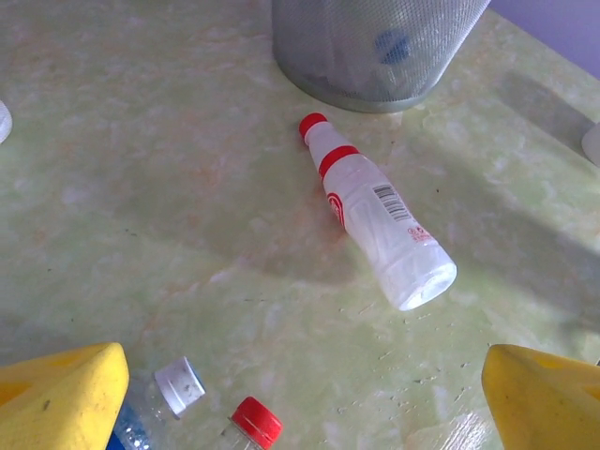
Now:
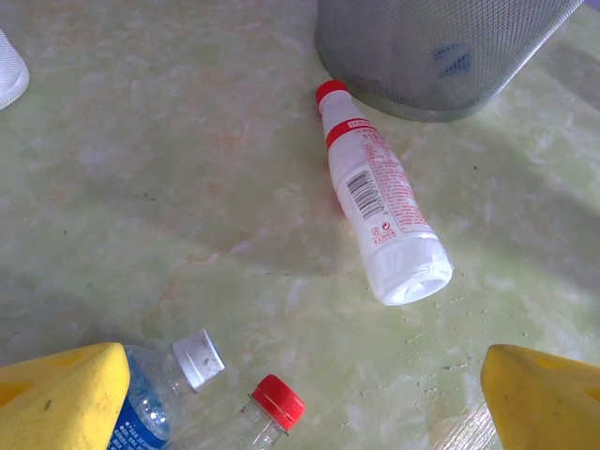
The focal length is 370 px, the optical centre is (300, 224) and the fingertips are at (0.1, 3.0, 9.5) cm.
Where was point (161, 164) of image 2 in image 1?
[141, 200]
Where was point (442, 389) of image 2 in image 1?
[414, 402]
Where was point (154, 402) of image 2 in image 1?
[137, 430]
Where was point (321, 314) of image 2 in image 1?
[296, 336]
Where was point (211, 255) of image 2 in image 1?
[191, 285]
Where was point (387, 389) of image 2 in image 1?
[362, 405]
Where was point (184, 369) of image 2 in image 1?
[166, 397]
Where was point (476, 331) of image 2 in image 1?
[444, 344]
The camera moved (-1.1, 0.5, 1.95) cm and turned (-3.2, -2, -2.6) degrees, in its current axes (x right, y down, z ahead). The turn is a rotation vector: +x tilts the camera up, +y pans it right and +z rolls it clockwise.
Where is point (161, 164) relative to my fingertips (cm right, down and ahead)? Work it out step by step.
In image 1: (141, 200)
Lens distortion: small
With the camera's turn undone = (141, 200) rotated by (3.2, 2, 2.6) degrees = (157, 173)
Shift in y = 173 - 164 = 9 px, too small to triangulate
Estimated depth ≈ 30.9 cm
Right of the camera = (x - centre x) × depth / focal length = (161 - 300) × 30.9 / 370 = -11.6 cm
Down from the camera = (y - centre y) × depth / focal length = (164 - 224) × 30.9 / 370 = -5.0 cm
From the fingertips = (right, down, depth) - fingertips = (-11.6, -5.0, 30.9) - (0.1, 3.0, 9.5) = (-11.7, -8.0, 21.4) cm
Would the fingertips close on that exact spot? no
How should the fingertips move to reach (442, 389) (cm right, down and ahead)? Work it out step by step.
In image 1: (414, 402)
Lens distortion: small
With the camera's turn undone = (414, 402) rotated by (3.2, 2, 2.6) degrees = (418, 384)
Shift in x = 418 - 442 = -24 px
Pixels from centre = 418 - 300 = 118 px
Depth = (focal length × move right - pixels from centre × move ahead) / shift = (370 × (-1.1) - 118 × 1.95) / (-24) = (-407 - 230.1) / (-24) = -637.1 / (-24) = 26.5 cm
Right of the camera ≈ 10.3 cm
Down from the camera ≈ 11.9 cm
From the fingertips = (right, down, depth) - fingertips = (10.3, 11.9, 26.5) - (0.1, 3.0, 9.5) = (10.2, 8.9, 17.0) cm
Would the fingertips close on that exact spot? no
